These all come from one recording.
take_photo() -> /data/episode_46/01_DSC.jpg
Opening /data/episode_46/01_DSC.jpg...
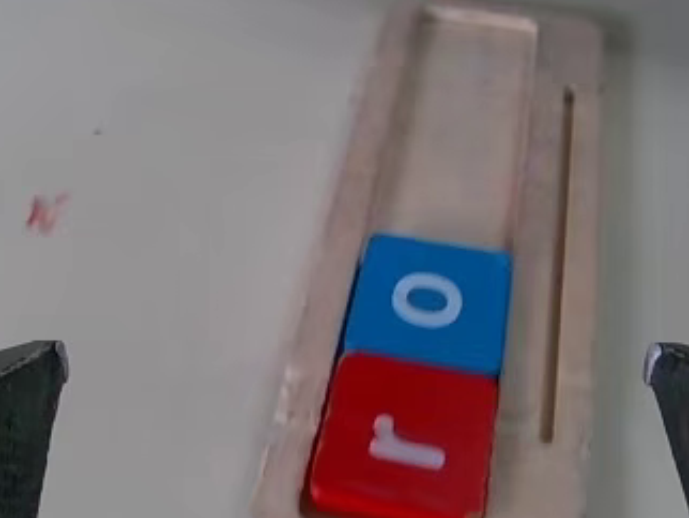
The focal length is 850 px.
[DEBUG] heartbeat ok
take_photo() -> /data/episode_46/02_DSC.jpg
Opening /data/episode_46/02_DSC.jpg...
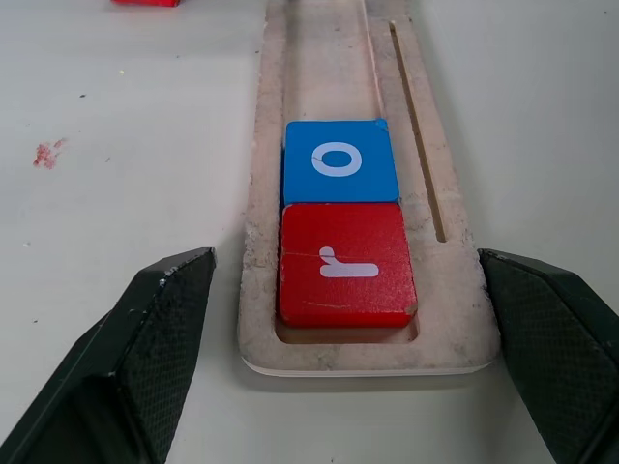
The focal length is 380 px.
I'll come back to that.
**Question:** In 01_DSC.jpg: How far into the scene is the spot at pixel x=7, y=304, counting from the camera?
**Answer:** Depth: 0.184 m.

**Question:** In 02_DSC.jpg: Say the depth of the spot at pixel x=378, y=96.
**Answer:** The camera is 0.133 m from the spot at pixel x=378, y=96.

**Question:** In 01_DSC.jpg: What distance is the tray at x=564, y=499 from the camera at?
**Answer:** About 0.156 m from the camera.

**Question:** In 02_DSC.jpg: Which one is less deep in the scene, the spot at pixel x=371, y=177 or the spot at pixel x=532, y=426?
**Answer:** Pretty sure it's the spot at pixel x=532, y=426.

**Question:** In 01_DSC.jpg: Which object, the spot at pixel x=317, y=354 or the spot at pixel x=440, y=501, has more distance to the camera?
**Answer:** The spot at pixel x=317, y=354 is the more distant one.

